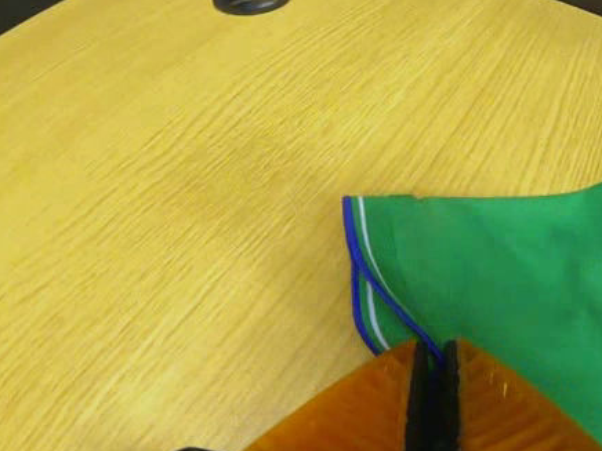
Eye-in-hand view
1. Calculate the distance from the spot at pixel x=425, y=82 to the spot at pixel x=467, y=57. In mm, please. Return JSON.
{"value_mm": 39}
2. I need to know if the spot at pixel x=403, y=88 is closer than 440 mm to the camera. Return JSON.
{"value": true}
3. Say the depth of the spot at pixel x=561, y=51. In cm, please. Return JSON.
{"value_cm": 22.3}
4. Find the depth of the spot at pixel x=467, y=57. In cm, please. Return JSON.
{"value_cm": 22.9}
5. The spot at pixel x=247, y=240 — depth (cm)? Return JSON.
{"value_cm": 17.7}
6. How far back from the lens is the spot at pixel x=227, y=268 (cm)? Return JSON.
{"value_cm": 17.1}
